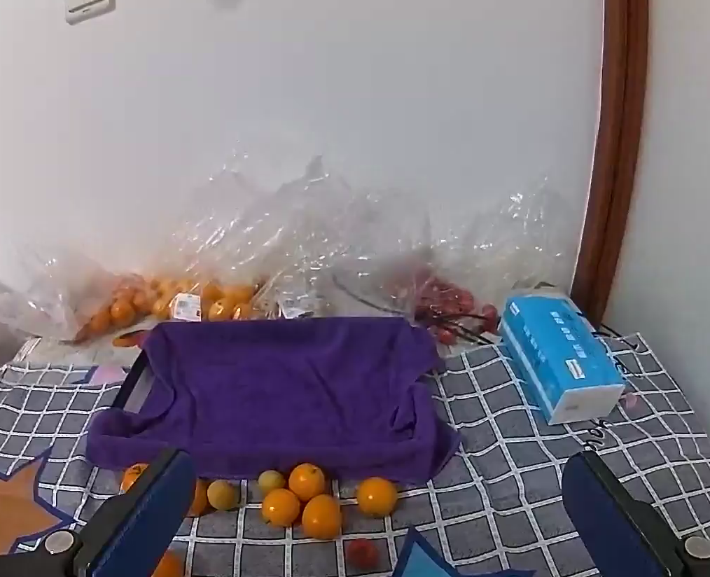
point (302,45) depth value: 0.522 metres
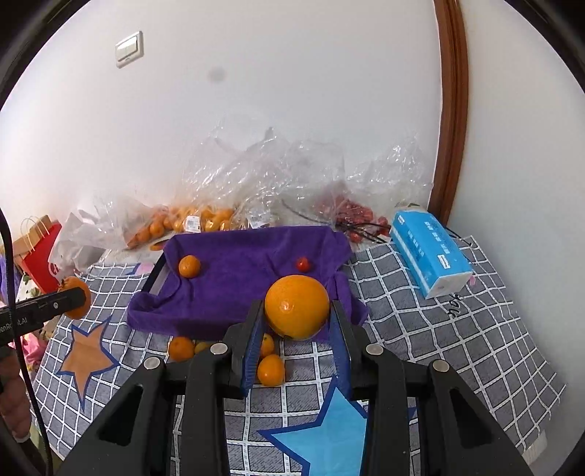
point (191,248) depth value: 0.424 metres
